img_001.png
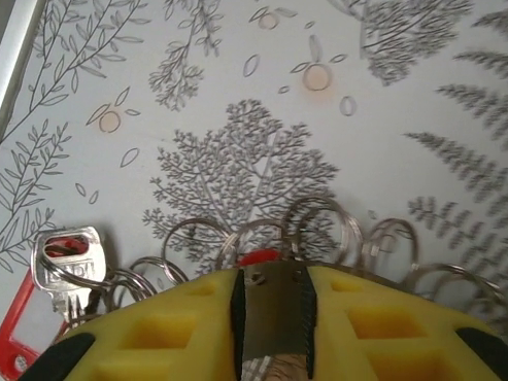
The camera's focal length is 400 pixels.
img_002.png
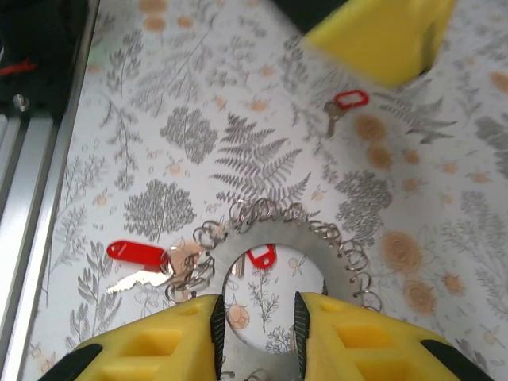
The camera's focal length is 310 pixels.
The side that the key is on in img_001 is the left.
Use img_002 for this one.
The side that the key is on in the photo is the right.
